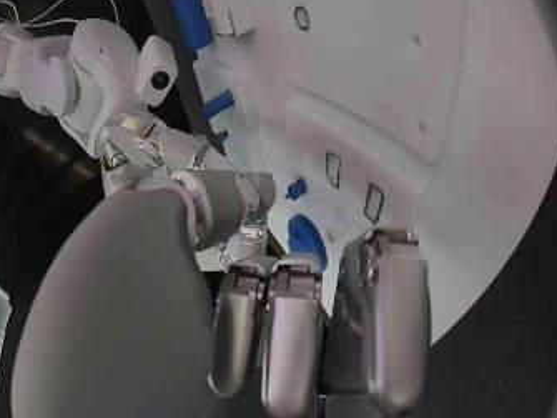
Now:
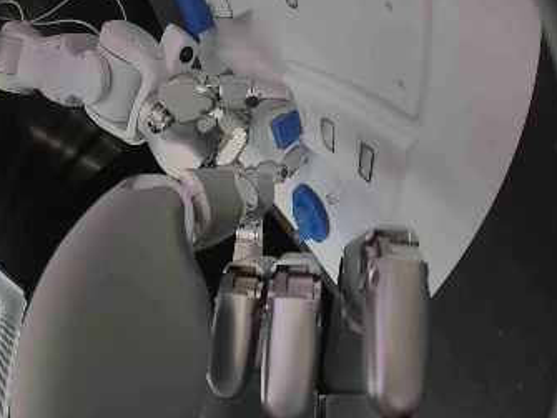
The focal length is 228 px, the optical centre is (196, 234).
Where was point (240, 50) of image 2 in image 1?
[241, 71]
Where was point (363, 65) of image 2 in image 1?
[380, 102]
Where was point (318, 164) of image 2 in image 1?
[319, 197]
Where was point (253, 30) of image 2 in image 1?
[256, 51]
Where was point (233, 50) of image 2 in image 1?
[233, 70]
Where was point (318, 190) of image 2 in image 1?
[318, 224]
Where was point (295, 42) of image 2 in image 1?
[303, 68]
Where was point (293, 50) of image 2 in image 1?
[300, 76]
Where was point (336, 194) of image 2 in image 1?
[338, 231]
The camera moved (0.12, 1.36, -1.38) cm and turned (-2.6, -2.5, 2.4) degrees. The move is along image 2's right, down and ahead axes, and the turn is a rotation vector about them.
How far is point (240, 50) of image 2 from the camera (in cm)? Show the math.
Same point in image 1: (241, 71)
Lens distortion: too large to triangulate
Depth by eye ≈ 22.2 cm
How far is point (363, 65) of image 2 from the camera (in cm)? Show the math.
Same point in image 1: (380, 102)
Lens distortion: too large to triangulate
Depth by eye ≈ 9.0 cm
